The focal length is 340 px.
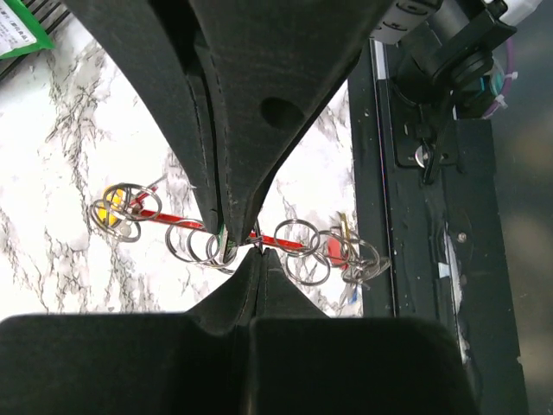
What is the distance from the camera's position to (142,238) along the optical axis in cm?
37.9

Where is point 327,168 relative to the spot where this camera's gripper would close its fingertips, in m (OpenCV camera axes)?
(0.062, -0.069, 0.240)

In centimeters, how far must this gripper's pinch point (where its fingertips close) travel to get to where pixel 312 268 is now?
23.1

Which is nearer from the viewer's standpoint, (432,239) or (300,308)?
(300,308)

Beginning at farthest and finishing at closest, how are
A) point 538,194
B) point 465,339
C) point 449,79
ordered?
point 538,194 > point 465,339 > point 449,79

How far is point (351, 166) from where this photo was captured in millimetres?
389

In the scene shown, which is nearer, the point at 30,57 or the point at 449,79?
the point at 449,79

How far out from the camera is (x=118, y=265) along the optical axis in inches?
14.74

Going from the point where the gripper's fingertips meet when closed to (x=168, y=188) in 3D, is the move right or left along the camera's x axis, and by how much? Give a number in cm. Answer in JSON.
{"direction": "left", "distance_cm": 12.1}

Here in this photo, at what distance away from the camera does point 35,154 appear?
396mm

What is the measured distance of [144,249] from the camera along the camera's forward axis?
0.377 metres

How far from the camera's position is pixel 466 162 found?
385 millimetres

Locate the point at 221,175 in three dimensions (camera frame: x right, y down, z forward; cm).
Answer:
(-1.5, -1.0, 8.9)

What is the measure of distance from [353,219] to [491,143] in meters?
0.184

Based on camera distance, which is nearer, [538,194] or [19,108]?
[538,194]

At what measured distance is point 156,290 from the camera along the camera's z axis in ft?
1.213

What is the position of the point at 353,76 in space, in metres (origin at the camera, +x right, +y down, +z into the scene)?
(0.092, -0.165, 0.412)

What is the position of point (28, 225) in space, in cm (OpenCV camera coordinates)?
(-28.6, 1.6, 38.3)

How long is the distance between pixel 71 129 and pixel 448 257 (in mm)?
461

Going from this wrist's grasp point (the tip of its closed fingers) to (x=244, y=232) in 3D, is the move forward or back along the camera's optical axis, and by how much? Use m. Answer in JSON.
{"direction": "back", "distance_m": 0.028}

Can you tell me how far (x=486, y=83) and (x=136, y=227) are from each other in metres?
0.441

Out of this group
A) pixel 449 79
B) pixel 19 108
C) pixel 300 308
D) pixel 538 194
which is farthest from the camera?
pixel 19 108

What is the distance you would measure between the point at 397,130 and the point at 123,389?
404mm

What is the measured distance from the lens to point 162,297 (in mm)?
368

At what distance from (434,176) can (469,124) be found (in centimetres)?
7.9

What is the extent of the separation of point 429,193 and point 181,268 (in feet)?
0.950

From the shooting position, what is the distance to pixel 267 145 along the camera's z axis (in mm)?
69
